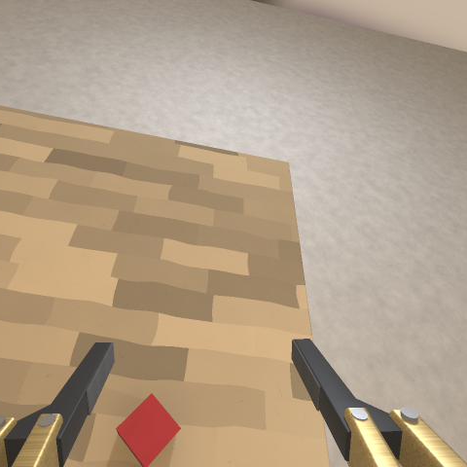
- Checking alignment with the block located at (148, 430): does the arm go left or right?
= left
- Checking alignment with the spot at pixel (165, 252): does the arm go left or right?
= left
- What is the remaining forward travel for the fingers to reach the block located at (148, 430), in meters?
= 0.11
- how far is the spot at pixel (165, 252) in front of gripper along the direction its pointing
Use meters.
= 0.30
